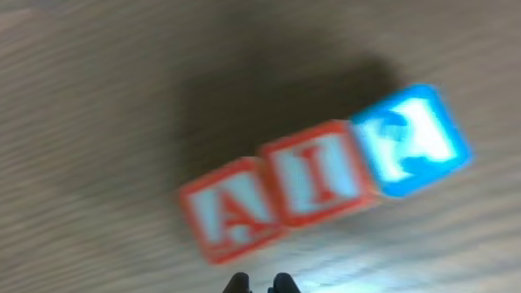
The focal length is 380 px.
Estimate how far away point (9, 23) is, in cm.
16.9
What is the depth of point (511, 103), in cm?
15.1
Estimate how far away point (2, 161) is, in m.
0.17
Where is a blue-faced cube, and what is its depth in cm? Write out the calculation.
Position in the image: (416, 150)
Opposite edges: (390, 98), (432, 182)
Apparent span = √((432 - 390)² + (182 - 98)²) = 94 px
True span ≈ 3.1 cm
Depth = focal length × true span / apparent span = 380 × 3.1 / 94 = 12.5 cm
